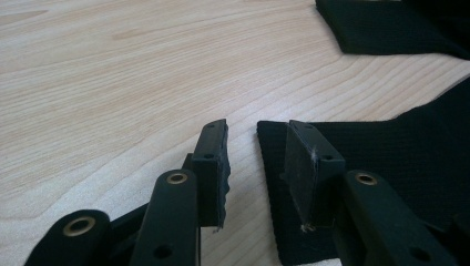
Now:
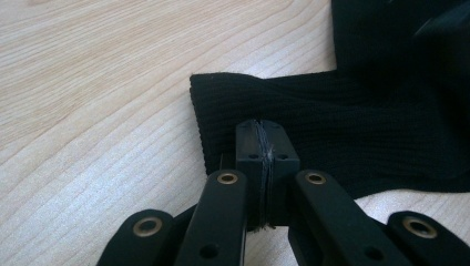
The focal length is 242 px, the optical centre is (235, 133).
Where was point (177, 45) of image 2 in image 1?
[241, 85]
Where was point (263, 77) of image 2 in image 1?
[318, 121]
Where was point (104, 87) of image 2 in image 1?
[176, 116]
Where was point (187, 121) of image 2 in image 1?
[251, 156]
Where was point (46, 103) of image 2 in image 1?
[124, 126]
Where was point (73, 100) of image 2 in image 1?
[149, 125]
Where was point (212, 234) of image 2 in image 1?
on the gripper
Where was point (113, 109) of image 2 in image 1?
[184, 137]
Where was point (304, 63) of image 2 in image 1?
[355, 113]
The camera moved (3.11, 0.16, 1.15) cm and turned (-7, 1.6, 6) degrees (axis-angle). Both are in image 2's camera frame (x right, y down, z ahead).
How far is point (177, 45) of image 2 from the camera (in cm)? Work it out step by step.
In image 1: (241, 85)
Lens distortion: small
Without the rotation = (241, 85) rotated by (7, -1.6, -6) degrees = (228, 53)
Shift in x = 228 − 177 = 51 px
Pixels from centre = 228 − 235 = -7 px
Depth = (focal length × move right − pixels from centre × move ahead) / shift = (242 × 3.11 − (-7) × 1.15) / 51 = (752.62 − (-8.05)) / 51 = 760.67 / 51 = 14.9 cm
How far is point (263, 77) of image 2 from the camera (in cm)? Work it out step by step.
In image 1: (318, 121)
Lens distortion: small
Without the rotation = (318, 121) rotated by (7, -1.6, -6) degrees = (308, 83)
Shift in x = 308 − 263 = 45 px
Pixels from centre = 308 − 235 = 73 px
Depth = (focal length × move right − pixels from centre × move ahead) / shift = (242 × 3.11 − 73 × 1.15) / 45 = (752.62 − 83.95) / 45 = 668.67 / 45 = 14.9 cm
